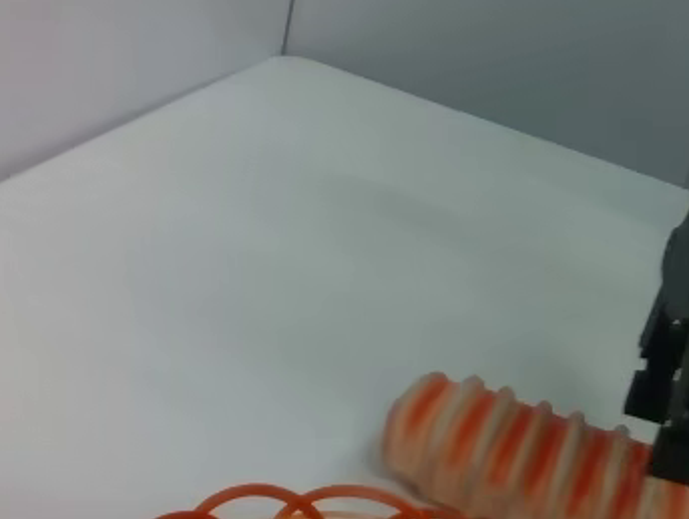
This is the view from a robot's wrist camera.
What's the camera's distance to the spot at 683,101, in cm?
Approx. 91.5cm

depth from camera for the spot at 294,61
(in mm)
Approx. 882mm

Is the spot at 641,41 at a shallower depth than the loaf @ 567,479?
Nope

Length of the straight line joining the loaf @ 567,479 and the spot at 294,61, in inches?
Approx. 20.0in

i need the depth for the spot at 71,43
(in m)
Approx. 0.640m

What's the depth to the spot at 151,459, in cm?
Approx. 45.5cm

